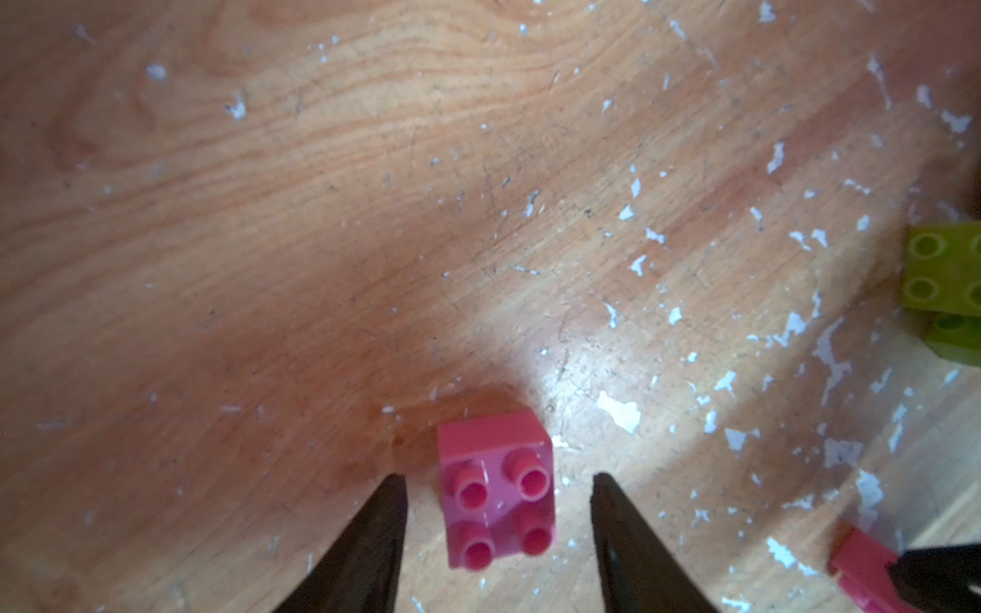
* **Gripper-view vertical move to the pink brick at [495, 452]:** up
* **sensor-to-pink brick at [495, 452] distance (centimetres):** 9.2
